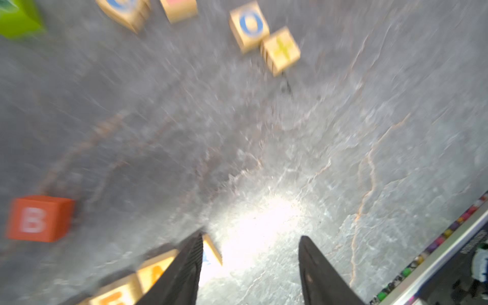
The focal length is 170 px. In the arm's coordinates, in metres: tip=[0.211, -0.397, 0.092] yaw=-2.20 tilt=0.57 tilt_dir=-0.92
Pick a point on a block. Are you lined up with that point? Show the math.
Block: at (248, 24)
Spot straight below the gripper: (231, 210)
Offset right in the image: about 0.014 m
Offset up in the image: about 0.168 m
Image right, in the arm's axes = (cos(yaw), sin(yaw)) = (cos(-2.20), sin(-2.20)) = (-0.589, -0.808)
Image up, in the arm's axes = (-sin(yaw), cos(yaw)) = (0.808, -0.589)
Move = offset right * image right + offset up * image up = 0.014 * (-0.589, -0.808) + 0.168 * (0.808, -0.589) = (0.127, -0.110) m
New position = tip + move = (0.211, -0.397) + (0.127, -0.110) = (0.338, -0.507) m
Length of the move = sqrt(0.127^2 + (-0.110)^2) = 0.168 m
Lined up (within 0.02 m)? 0.168 >= 0.02, so no
